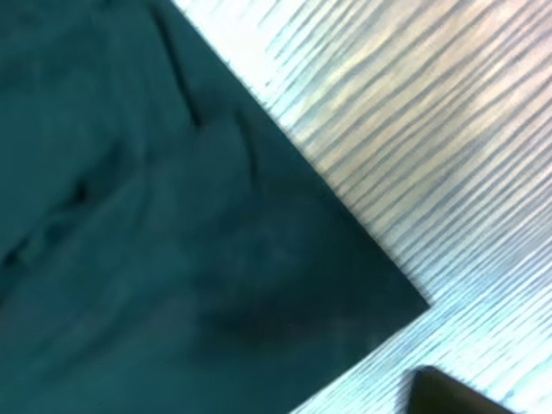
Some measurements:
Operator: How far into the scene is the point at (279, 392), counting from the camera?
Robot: About 26.7 cm.
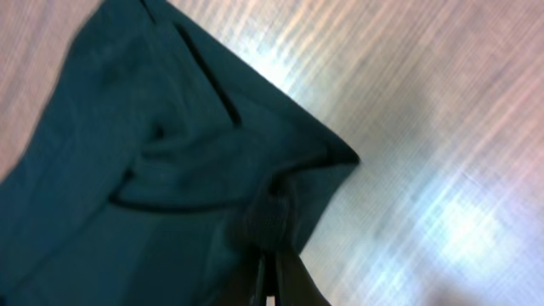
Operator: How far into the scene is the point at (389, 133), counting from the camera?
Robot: About 22.9 cm.
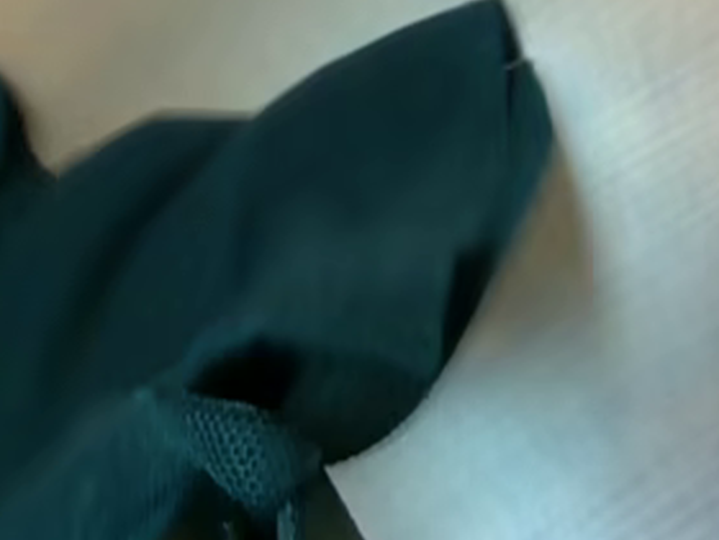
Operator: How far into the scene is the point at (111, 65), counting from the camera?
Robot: About 51.6 cm.
